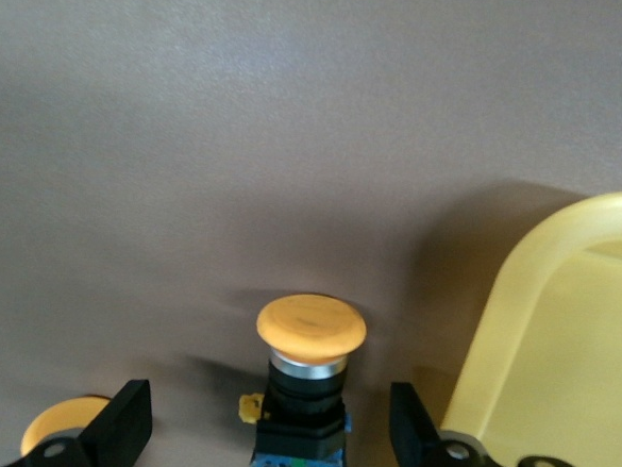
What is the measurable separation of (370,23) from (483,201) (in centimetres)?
7.5

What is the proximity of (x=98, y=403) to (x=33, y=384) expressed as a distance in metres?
0.035

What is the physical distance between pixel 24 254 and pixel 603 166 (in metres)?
0.228

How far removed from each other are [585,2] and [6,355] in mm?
267

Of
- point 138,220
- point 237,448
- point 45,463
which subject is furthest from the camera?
point 237,448

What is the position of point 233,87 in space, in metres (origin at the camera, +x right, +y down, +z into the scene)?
(-0.028, -0.053, 0.151)

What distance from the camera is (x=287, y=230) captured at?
16.1 cm

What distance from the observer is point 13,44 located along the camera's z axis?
0.151 metres

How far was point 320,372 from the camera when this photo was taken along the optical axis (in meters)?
0.143

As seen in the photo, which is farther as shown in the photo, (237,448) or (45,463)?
(237,448)

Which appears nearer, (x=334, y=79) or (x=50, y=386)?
(x=334, y=79)

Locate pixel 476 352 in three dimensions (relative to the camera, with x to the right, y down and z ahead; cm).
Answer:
(5.5, 4.0, 13.6)

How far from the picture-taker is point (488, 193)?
152 mm

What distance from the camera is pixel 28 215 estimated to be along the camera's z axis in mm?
166

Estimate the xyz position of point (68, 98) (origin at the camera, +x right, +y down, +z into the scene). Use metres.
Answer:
(-0.092, -0.051, 0.155)

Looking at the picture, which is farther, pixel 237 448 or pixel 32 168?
pixel 237 448

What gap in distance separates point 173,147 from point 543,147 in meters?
0.136

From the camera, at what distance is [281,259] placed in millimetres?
164

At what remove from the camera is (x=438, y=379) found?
0.170 m

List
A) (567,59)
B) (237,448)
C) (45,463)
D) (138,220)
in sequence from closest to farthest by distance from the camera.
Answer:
(45,463)
(567,59)
(138,220)
(237,448)

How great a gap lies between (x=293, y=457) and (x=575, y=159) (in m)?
0.149

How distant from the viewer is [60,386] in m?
0.182

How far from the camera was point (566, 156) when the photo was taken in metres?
0.148
